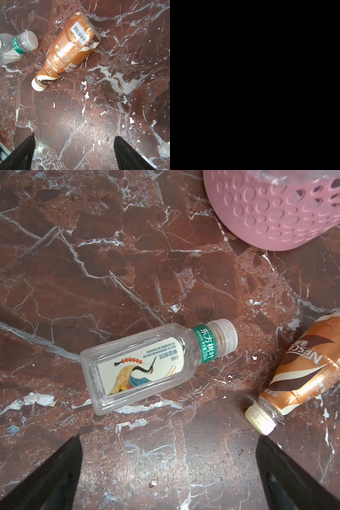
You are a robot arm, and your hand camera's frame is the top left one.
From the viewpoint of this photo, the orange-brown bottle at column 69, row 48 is 14.2 centimetres away.
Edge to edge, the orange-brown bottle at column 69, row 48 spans 5.4 centimetres.
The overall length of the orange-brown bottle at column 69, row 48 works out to 16.2 centimetres.
